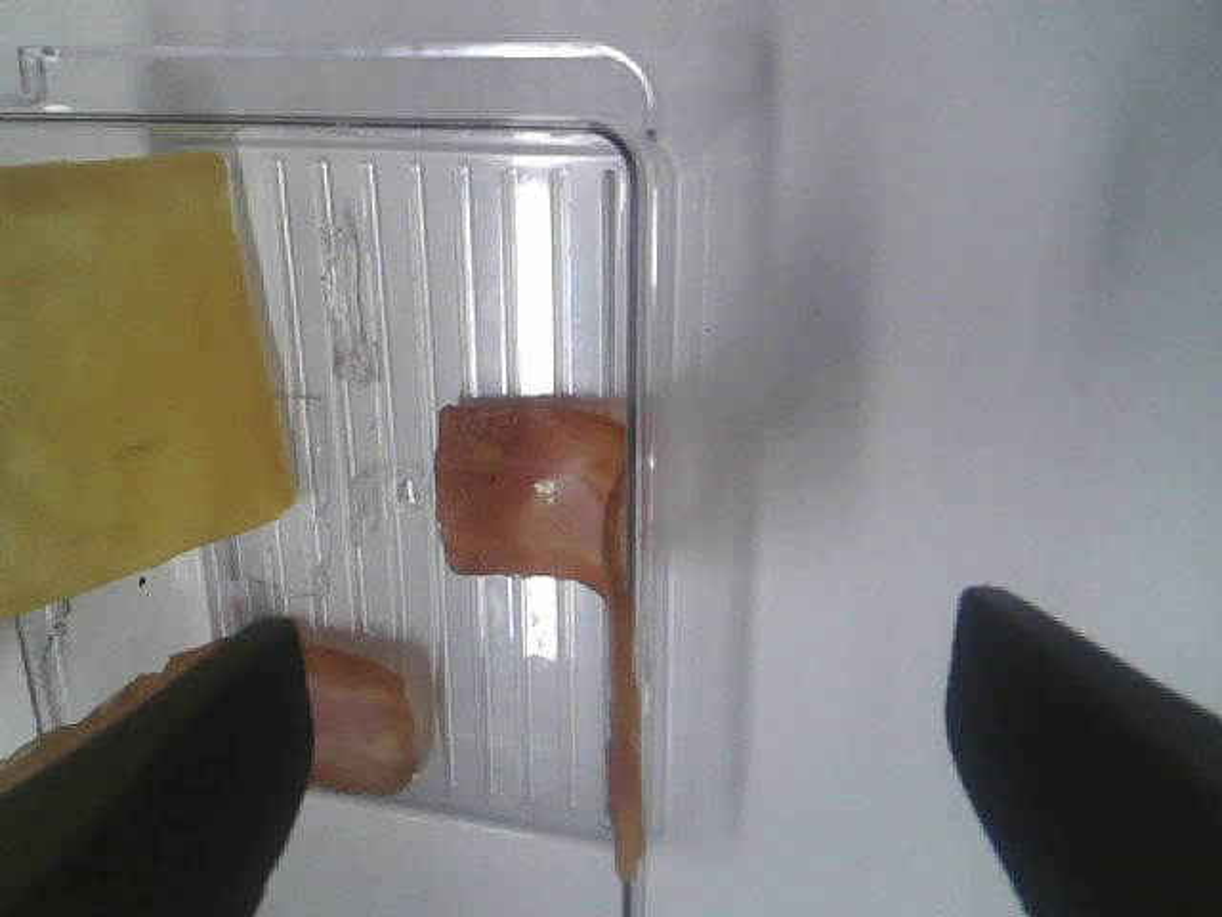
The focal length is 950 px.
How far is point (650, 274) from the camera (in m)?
0.208
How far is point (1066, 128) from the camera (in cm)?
18.3
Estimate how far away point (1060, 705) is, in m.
0.094
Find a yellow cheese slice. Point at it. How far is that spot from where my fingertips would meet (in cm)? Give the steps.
Where the fingertips would meet: pixel (612, 669), depth ≈ 12.0 cm
Yellow cheese slice: pixel (142, 434), depth ≈ 20.6 cm
Ahead = object depth - fingertip depth = 20.6 - 12.0 = 8.6 cm
Right of the fingertips ≈ -10.1 cm
Down from the fingertips ≈ -2.8 cm
Distance = sqrt(ahead^2 + right^2 + down^2) = sqrt(8.6^2 + (-10.1)^2 + (-2.8)^2) = 13.6 cm
